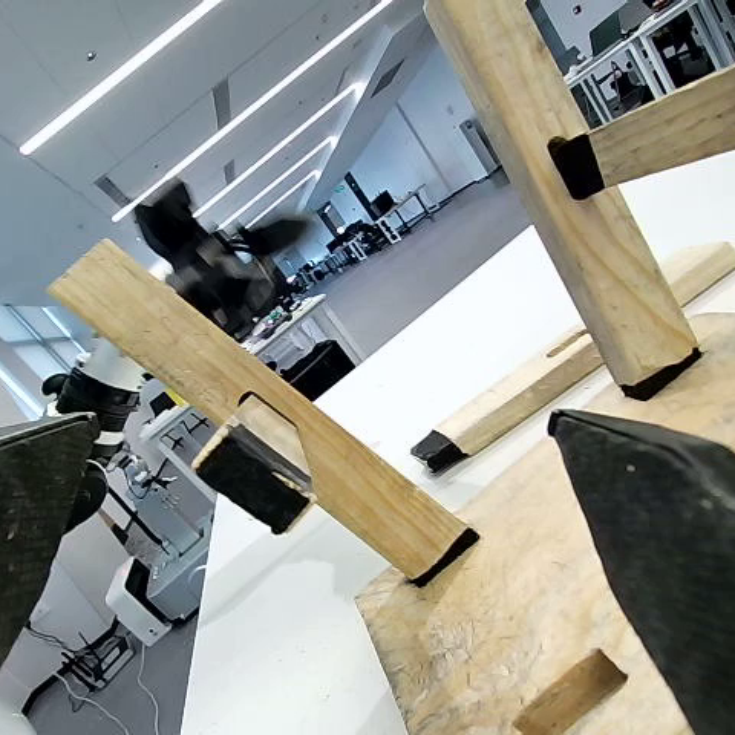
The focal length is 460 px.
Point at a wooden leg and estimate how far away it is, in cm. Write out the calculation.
Position in the image: (107, 290)
Edges: (75, 263), (450, 560)
Apparent span = √((450 − 75)² + (560 − 263)²) = 478 px
True span ≈ 23.1 cm
Distance = focal length × true span / apparent span = 460 × 23.1 / 478 = 22.2 cm
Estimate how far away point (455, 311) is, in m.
0.638
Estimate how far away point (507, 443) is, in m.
0.323
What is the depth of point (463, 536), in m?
0.229
